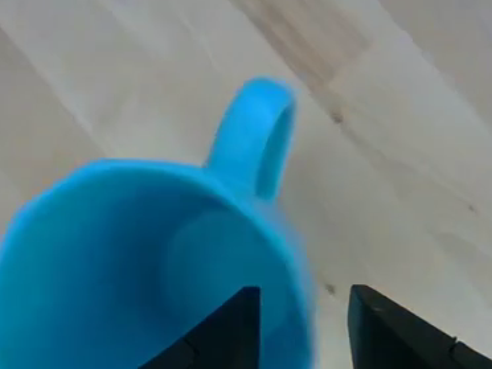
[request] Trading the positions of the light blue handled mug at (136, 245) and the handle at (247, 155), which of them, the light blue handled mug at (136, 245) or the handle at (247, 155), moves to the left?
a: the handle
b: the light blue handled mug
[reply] a
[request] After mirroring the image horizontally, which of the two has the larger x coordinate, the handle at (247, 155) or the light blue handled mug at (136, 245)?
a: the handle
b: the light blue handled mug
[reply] b
